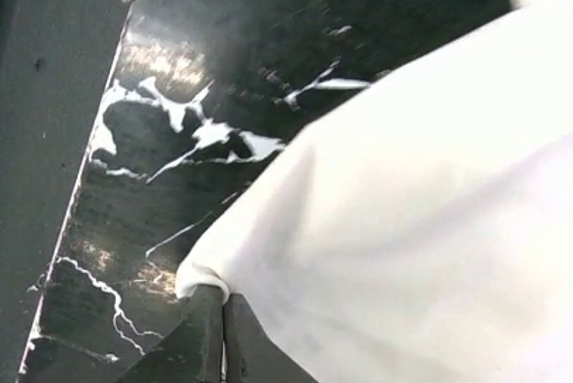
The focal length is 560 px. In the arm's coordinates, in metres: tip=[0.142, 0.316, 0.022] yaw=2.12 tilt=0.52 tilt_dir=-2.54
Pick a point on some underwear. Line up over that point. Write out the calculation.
Underwear: pixel (450, 198)
Going straight down, the gripper lands at: (225, 285)
Gap right in the picture ≈ 0.060 m
Gap up in the picture ≈ 0.027 m
Picture right, in the arm's axes = (cos(yaw), sin(yaw)) = (cos(2.12), sin(2.12)) = (-0.522, 0.853)
Picture up, in the arm's axes = (-sin(yaw), cos(yaw)) = (-0.853, -0.522)
Move = gap right × picture right + gap up × picture up = 0.060 × (-0.522, 0.853) + 0.027 × (-0.853, -0.522) = (-0.054, 0.037) m
Target = tip + move = (0.142, 0.316) + (-0.054, 0.037) = (0.088, 0.353) m
Distance to move = √((-0.054)² + 0.037²) = 0.065 m
Lined up already (within 0.02 m)? 0.065 ≥ 0.02, so no
